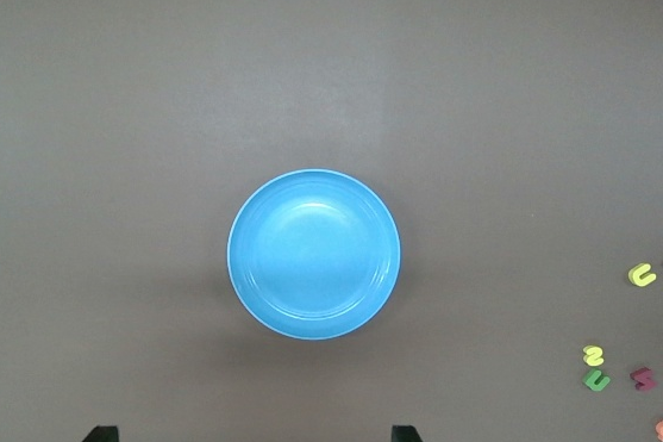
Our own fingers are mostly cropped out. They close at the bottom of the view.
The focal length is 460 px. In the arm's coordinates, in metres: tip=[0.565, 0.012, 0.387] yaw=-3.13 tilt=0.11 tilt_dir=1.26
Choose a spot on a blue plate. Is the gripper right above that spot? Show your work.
Blue plate: pixel (312, 247)
Spot straight below the gripper: (288, 250)
Offset right in the image ≈ 0.028 m
Offset up in the image ≈ 0.003 m
Image right, in the arm's axes = (cos(yaw), sin(yaw)) = (cos(-3.13), sin(-3.13)) = (-1.000, -0.012)
Image up, in the arm's axes = (-sin(yaw), cos(yaw)) = (0.012, -1.000)
Move = offset right × image right + offset up × image up = 0.028 × (-1.000, -0.012) + 0.003 × (0.012, -1.000) = (-0.028, -0.003) m
New position = tip + move = (0.565, 0.012) + (-0.028, -0.003) = (0.537, 0.009) m
Distance to move = √((-0.028)² + (-0.003)²) = 0.028 m
Lined up (within 0.02 m)? 0.028 ≥ 0.02, so no
